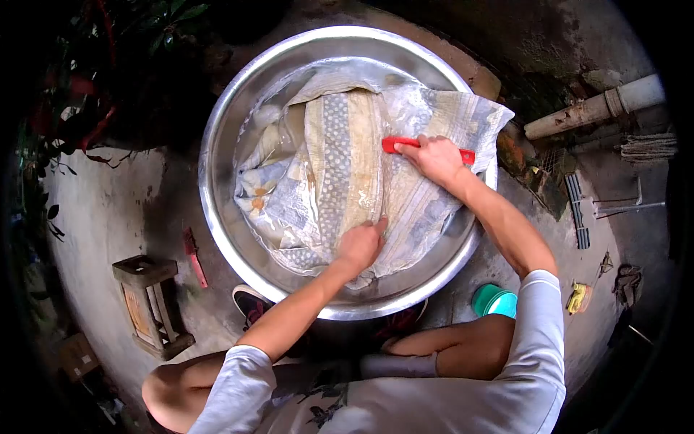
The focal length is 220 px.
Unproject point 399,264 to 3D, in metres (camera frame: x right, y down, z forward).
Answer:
(0.124, 0.130, 0.499)

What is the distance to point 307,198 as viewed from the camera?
1.623 feet

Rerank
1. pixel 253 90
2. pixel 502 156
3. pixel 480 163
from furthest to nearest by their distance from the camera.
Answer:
pixel 502 156 → pixel 253 90 → pixel 480 163

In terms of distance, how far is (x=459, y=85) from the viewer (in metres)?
0.401

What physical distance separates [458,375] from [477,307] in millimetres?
462

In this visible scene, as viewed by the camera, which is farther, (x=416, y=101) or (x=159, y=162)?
(x=159, y=162)

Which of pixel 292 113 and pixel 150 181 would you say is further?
pixel 150 181

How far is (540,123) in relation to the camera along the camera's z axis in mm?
575

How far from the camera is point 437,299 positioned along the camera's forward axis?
0.623 meters

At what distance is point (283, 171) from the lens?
0.490 metres

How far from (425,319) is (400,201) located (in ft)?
1.377

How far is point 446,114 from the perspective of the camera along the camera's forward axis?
457 mm

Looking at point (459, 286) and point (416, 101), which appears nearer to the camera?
point (416, 101)

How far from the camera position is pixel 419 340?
0.351 metres

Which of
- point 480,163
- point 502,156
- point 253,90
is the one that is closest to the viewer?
point 480,163

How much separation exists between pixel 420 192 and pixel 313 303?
0.323 m

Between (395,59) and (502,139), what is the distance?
45.0 cm

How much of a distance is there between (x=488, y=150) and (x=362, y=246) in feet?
1.103

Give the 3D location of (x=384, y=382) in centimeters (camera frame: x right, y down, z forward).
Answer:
(5.9, 26.6, 26.1)

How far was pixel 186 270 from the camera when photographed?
60.3 cm

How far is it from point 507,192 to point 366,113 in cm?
53.6

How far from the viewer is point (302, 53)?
17.28 inches

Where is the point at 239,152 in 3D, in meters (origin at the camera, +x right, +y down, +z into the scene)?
(-0.270, -0.143, 0.499)
